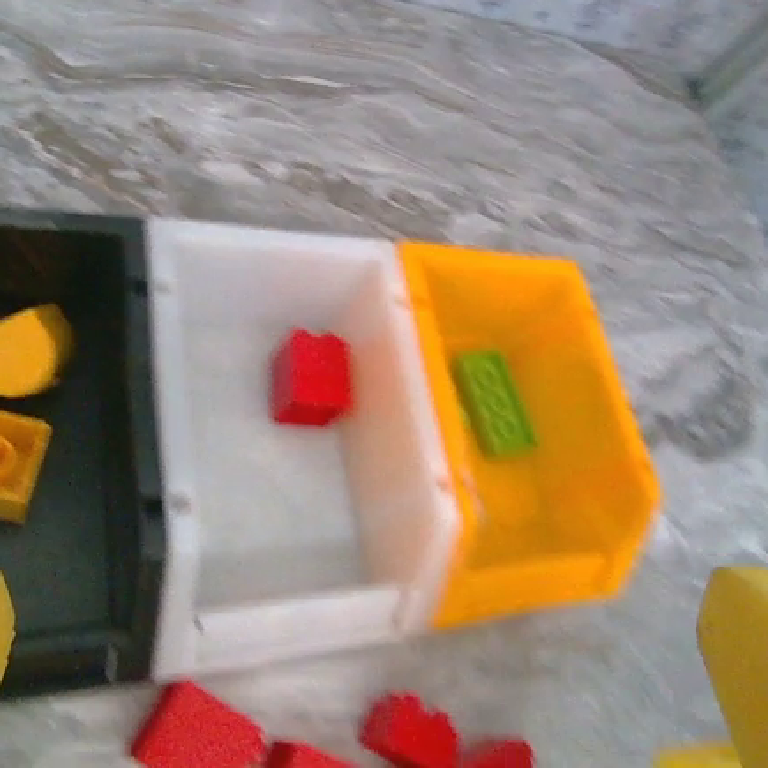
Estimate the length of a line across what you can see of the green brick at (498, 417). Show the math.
Real size ≈ 6.7 cm
Endpoints: (473, 352), (513, 455)
Size in pixels = √((513 − 473)² + (455 − 352)²) = 110 px
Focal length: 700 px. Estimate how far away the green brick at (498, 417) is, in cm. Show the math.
Distance = focal length × real size ÷ size in pixels = 700 × 6.7 ÷ 110 = 42.6 cm
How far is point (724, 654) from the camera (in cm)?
8.8
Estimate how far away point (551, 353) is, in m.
0.401
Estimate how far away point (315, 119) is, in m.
0.477
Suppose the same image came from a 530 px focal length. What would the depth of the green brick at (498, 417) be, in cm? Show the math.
Distance = focal length × real size ÷ size in pixels = 530 × 6.7 ÷ 110 = 32.3 cm
